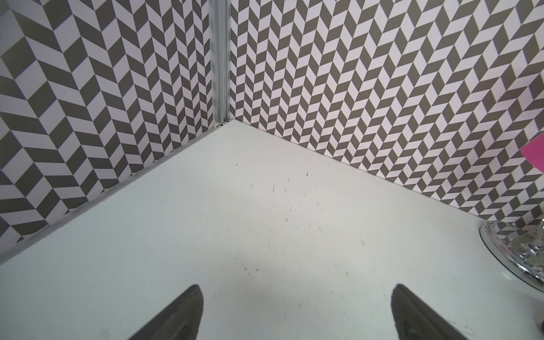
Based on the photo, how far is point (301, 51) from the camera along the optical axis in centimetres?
40.6

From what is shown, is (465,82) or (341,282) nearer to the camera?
(341,282)

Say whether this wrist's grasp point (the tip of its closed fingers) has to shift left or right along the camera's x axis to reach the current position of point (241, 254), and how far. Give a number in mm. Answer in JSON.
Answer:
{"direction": "left", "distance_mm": 69}

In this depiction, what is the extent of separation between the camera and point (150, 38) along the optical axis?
306 millimetres

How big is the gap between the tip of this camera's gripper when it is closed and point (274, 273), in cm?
16.6

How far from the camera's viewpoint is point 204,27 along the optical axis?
39.4cm

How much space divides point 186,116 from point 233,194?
24.5 cm

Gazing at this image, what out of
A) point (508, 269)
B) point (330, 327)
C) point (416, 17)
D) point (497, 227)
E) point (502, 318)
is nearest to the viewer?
point (330, 327)

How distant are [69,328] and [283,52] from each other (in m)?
0.499

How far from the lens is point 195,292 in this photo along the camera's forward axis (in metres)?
0.088

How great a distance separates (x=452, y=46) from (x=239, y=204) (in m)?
0.462

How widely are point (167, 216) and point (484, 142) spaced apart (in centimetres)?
62.4

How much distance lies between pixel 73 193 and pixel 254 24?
0.431 meters

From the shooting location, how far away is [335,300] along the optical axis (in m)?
0.243

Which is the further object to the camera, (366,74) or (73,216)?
(366,74)

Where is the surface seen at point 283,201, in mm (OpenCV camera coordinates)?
(-17, 27, 345)

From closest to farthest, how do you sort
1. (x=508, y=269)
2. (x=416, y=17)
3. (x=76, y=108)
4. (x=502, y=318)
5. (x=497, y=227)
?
(x=76, y=108) < (x=502, y=318) < (x=416, y=17) < (x=508, y=269) < (x=497, y=227)

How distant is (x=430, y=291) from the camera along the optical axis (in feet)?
0.941

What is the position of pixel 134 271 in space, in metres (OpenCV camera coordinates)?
(-0.179, 0.089, 0.213)

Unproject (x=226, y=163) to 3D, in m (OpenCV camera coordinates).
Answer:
(-0.131, -0.042, 0.376)

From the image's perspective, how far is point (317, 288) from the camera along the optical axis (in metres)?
0.249

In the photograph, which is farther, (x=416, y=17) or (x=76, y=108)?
(x=416, y=17)

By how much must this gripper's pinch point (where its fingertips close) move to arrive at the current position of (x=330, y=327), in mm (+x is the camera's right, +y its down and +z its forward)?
(44, 102, 126)

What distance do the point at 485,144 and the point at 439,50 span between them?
21.8 cm

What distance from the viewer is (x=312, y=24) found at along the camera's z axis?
14.81 inches

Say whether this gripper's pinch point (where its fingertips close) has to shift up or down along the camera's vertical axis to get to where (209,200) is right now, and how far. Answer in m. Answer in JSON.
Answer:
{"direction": "up", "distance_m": 0.028}

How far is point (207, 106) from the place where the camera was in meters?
0.493
